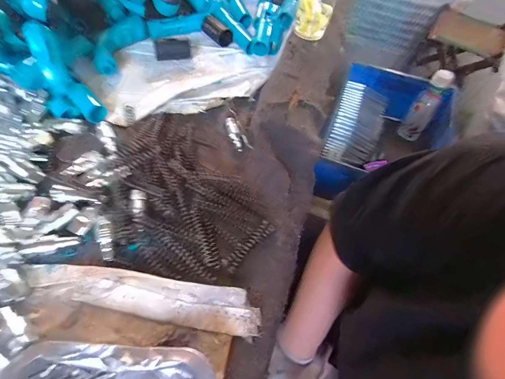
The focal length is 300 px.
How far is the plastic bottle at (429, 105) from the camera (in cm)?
80.9
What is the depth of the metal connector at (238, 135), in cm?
42.2
